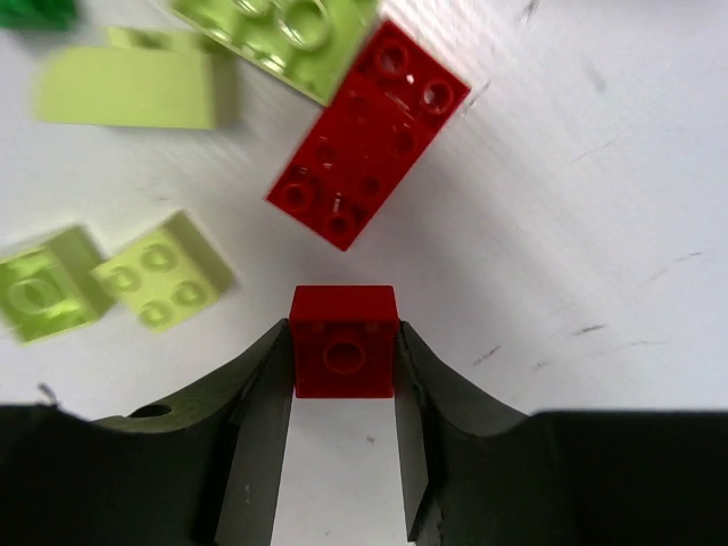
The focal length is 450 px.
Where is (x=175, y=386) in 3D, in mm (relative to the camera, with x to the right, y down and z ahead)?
(-84, 47, 197)

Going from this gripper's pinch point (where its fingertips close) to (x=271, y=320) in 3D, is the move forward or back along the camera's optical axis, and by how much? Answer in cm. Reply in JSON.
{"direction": "forward", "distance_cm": 3.3}

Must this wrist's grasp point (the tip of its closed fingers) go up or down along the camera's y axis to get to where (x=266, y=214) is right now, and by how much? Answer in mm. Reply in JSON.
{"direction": "up", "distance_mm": 40}

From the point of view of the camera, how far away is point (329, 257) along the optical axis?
0.170 metres

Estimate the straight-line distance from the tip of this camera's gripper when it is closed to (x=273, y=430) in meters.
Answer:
0.049

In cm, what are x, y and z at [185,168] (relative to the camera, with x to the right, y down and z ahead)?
(-6.2, -3.9, 15.4)

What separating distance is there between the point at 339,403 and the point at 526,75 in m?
0.150

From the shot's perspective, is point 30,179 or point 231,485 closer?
point 231,485

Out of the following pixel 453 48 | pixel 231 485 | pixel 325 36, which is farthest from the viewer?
pixel 453 48

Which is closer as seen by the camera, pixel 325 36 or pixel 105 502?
pixel 105 502

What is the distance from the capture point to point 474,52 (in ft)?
0.455

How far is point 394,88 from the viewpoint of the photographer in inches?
4.99

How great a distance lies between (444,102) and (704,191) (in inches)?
4.23

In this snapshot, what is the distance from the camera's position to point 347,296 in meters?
0.145

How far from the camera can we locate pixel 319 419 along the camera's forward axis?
8.16 inches

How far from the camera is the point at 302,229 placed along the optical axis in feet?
0.540

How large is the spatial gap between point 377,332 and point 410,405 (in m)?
0.043

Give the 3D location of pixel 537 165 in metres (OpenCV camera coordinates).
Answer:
(0.060, -0.040, 0.155)

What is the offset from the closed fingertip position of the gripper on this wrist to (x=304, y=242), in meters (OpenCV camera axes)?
(-0.016, -0.030, 0.018)

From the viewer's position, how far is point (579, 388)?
0.201 meters

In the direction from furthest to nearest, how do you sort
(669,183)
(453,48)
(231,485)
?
(669,183) → (453,48) → (231,485)

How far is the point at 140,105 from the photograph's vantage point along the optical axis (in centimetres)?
11.6

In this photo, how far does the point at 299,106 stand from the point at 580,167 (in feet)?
0.325

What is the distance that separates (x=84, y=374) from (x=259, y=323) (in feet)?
0.278

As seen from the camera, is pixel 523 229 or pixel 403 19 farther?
pixel 523 229

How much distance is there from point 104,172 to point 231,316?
7.0 centimetres

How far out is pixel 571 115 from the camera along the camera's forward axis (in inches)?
5.80
